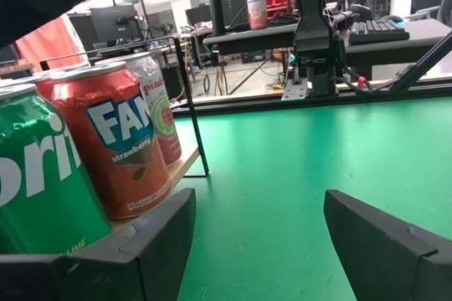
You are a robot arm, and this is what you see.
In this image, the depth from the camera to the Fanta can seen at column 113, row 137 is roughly 20 centimeters.
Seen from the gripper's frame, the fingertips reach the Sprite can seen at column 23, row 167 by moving 12 centimeters to the left, 0 centimeters up and 3 centimeters forward.
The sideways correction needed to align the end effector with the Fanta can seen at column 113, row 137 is 10 centimeters to the left.
